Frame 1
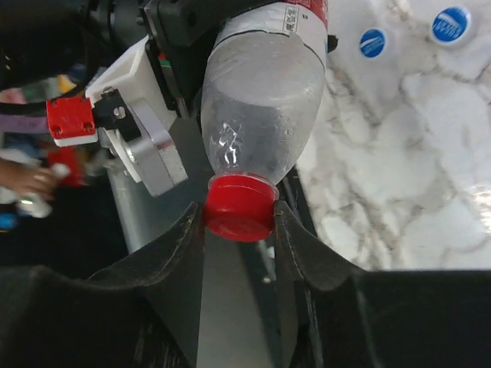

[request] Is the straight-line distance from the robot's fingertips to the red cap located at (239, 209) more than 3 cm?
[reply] No.
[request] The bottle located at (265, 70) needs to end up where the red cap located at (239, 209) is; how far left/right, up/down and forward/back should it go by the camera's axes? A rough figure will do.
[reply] Left: 1 cm, then down: 6 cm, then back: 3 cm.
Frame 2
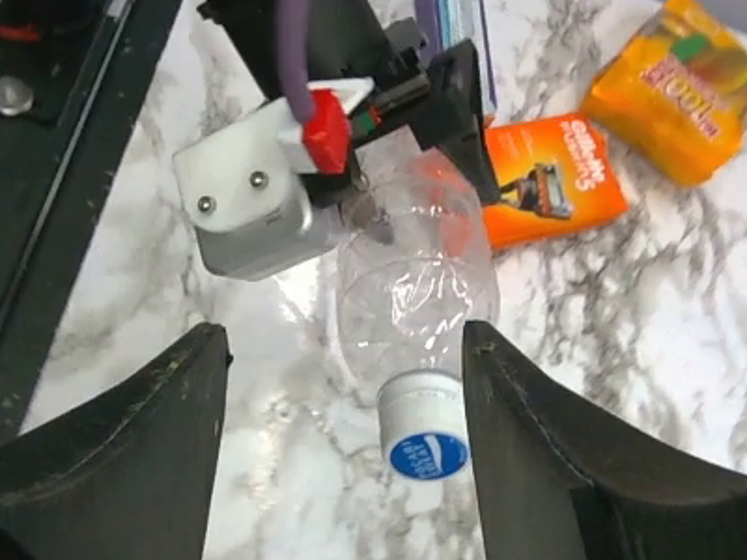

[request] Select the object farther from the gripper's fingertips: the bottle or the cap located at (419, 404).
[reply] The bottle.
